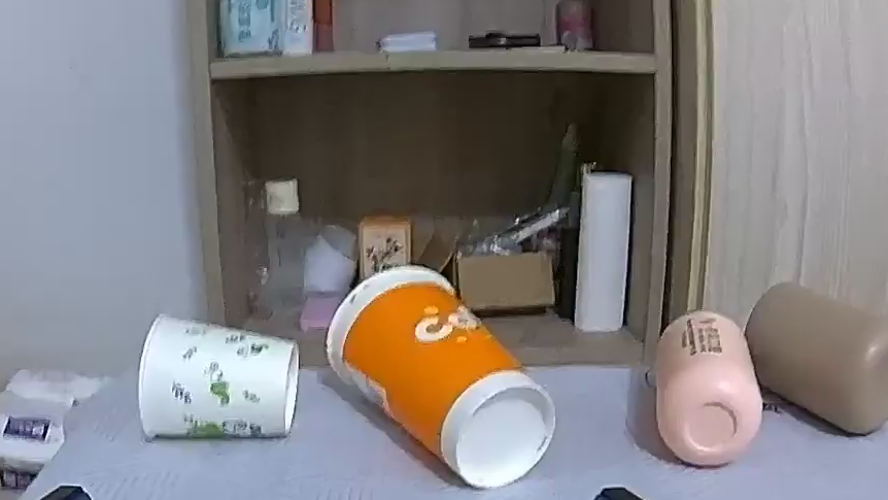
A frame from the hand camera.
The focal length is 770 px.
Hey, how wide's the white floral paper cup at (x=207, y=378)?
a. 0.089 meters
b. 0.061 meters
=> a
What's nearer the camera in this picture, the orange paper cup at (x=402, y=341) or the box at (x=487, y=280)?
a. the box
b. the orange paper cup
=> b
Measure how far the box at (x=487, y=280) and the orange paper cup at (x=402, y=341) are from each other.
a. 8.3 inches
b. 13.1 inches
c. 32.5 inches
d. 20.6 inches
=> d
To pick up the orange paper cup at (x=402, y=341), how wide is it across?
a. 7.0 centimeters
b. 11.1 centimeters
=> a
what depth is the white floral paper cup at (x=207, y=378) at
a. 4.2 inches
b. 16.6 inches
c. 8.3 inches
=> b
